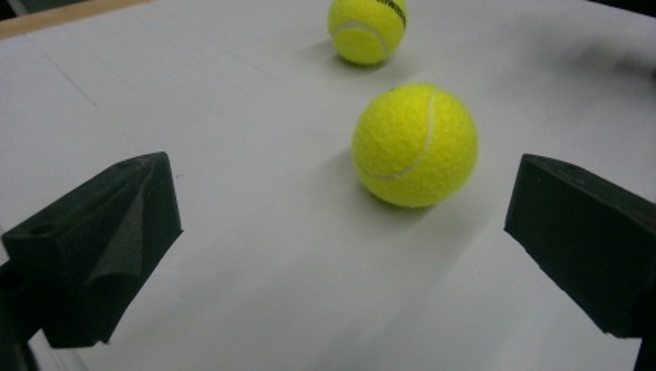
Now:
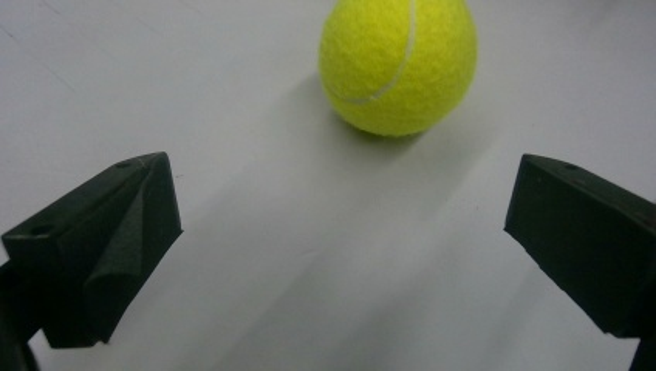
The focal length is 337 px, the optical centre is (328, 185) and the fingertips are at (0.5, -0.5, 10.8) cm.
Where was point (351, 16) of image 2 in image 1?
[384, 115]
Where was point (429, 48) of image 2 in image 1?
[442, 143]
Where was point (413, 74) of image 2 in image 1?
[430, 161]
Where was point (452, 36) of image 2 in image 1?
[459, 135]
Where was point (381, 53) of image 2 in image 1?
[406, 144]
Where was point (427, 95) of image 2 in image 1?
[440, 177]
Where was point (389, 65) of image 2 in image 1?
[412, 153]
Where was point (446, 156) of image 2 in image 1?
[452, 226]
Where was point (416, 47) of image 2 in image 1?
[433, 141]
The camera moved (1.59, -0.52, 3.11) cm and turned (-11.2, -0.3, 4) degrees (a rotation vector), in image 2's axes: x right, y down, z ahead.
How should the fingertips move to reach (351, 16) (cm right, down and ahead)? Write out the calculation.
Match in image 1: (384, 115)
Lens distortion: small
With the camera's turn undone = (384, 115) rotated by (11.2, 0.3, -4) degrees = (382, 38)
Shift in x = 382 − 351 = 31 px
Pixels from centre = 382 − 328 = 54 px
Depth = (focal length × move right − pixels from centre × move ahead) ÷ shift = (337 × 1.59 − 54 × 3.11) ÷ 31 = (535.83 − 167.94) ÷ 31 = 367.89 ÷ 31 = 11.9 cm
Right of the camera = (x − centre x) × depth ÷ focal length = (351 − 328) × 11.9 ÷ 337 = 0.8 cm
Down from the camera = (y − centre y) × depth ÷ focal length = (16 − 185) × 11.9 ÷ 337 = -6.0 cm
Offset = (right, down, depth) − fingertips = (0.8, -6.0, 11.9) − (0.5, -0.5, 10.8) = (0.3, -5.5, 1.1) cm
Would the fingertips close on that exact spot? no
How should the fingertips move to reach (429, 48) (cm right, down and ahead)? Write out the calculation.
Match in image 1: (442, 143)
Lens distortion: small
With the camera's turn undone = (442, 143) rotated by (11.2, 0.3, -4) degrees = (444, 65)
Shift in y = 65 − 48 = 17 px
Pixels from centre = 65 − 185 = -120 px
Depth = (focal length × move down − pixels from centre × move ahead) ÷ shift = (337 × (-0.52) − (-120) × 3.11) ÷ 17 = (-175.24 − (-373.2)) ÷ 17 = 197.96 ÷ 17 = 11.6 cm
Right of the camera = (x − centre x) × depth ÷ focal length = (429 − 328) × 11.6 ÷ 337 = 3.5 cm
Down from the camera = (y − centre y) × depth ÷ focal length = (48 − 185) × 11.6 ÷ 337 = -4.7 cm
Offset = (right, down, depth) − fingertips = (3.5, -4.7, 11.6) − (0.5, -0.5, 10.8) = (3.0, -4.2, 0.8) cm
Would the fingertips close on that exact spot? no
